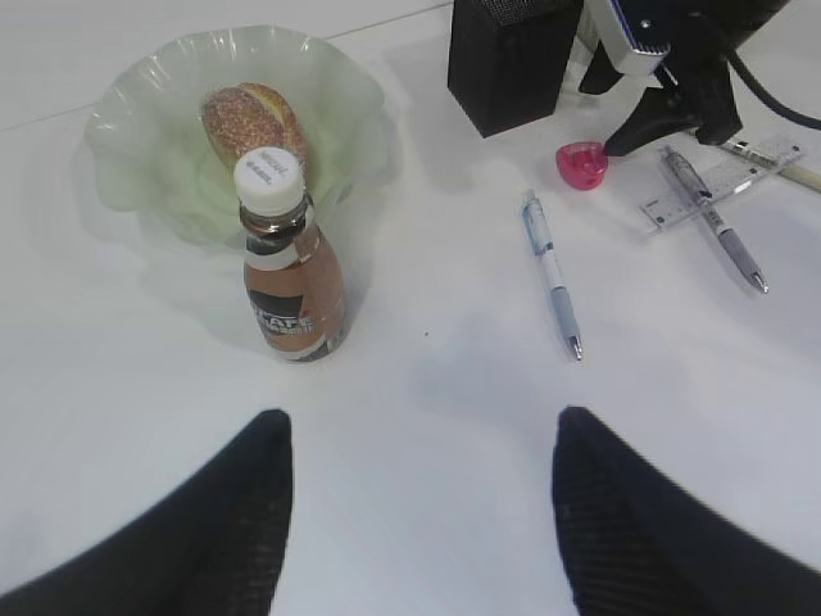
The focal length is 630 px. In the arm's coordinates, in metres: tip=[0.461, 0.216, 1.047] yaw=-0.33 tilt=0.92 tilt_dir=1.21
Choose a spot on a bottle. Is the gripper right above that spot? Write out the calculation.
Bottle: at (291, 266)
Spot straight below the gripper: (394, 600)
Gap right in the image ≈ -0.061 m
Gap up in the image ≈ 0.150 m
Image right, in the arm's axes = (cos(yaw), sin(yaw)) = (cos(-0.33), sin(-0.33)) = (0.946, -0.324)
Image up, in the arm's axes = (-sin(yaw), cos(yaw)) = (0.324, 0.946)
Move = gap right × image right + gap up × image up = -0.061 × (0.946, -0.324) + 0.150 × (0.324, 0.946) = (-0.009, 0.162) m
Goal = tip + move = (0.461, 0.216) + (-0.009, 0.162) = (0.452, 0.378) m
Length of the move = √((-0.009)² + 0.162²) = 0.162 m
Lined up (within 0.02 m)? 0.162 ≥ 0.02, so no
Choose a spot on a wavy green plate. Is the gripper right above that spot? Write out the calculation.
Wavy green plate: at (158, 166)
Spot straight below the gripper: (394, 600)
Gap right in the image ≈ -0.192 m
Gap up in the image ≈ 0.300 m
Image right, in the arm's axes = (cos(yaw), sin(yaw)) = (cos(-0.33), sin(-0.33)) = (0.946, -0.324)
Image up, in the arm's axes = (-sin(yaw), cos(yaw)) = (0.324, 0.946)
Move = gap right × image right + gap up × image up = -0.192 × (0.946, -0.324) + 0.300 × (0.324, 0.946) = (-0.084, 0.346) m
Goal = tip + move = (0.461, 0.216) + (-0.084, 0.346) = (0.377, 0.562) m
Length of the move = √((-0.084)² + 0.346²) = 0.356 m
Lined up (within 0.02 m)? 0.356 ≥ 0.02, so no
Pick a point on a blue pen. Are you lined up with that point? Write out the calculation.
Blue pen: at (534, 214)
Spot straight below the gripper: (394, 600)
Gap right in the image ≈ 0.101 m
Gap up in the image ≈ 0.266 m
Image right, in the arm's axes = (cos(yaw), sin(yaw)) = (cos(-0.33), sin(-0.33)) = (0.946, -0.324)
Image up, in the arm's axes = (-sin(yaw), cos(yaw)) = (0.324, 0.946)
Move = gap right × image right + gap up × image up = 0.101 × (0.946, -0.324) + 0.266 × (0.324, 0.946) = (0.182, 0.219) m
Goal = tip + move = (0.461, 0.216) + (0.182, 0.219) = (0.643, 0.435) m
Length of the move = √(0.182² + 0.219²) = 0.285 m
Lined up (within 0.02 m)? 0.285 ≥ 0.02, so no
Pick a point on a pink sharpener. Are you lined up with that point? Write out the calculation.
Pink sharpener: at (580, 161)
Spot straight below the gripper: (394, 600)
Gap right in the image ≈ 0.141 m
Gap up in the image ≈ 0.317 m
Image right, in the arm's axes = (cos(yaw), sin(yaw)) = (cos(-0.33), sin(-0.33)) = (0.946, -0.324)
Image up, in the arm's axes = (-sin(yaw), cos(yaw)) = (0.324, 0.946)
Move = gap right × image right + gap up × image up = 0.141 × (0.946, -0.324) + 0.317 × (0.324, 0.946) = (0.236, 0.254) m
Goal = tip + move = (0.461, 0.216) + (0.236, 0.254) = (0.697, 0.470) m
Length of the move = √(0.236² + 0.254²) = 0.347 m
Lined up (within 0.02 m)? 0.347 ≥ 0.02, so no
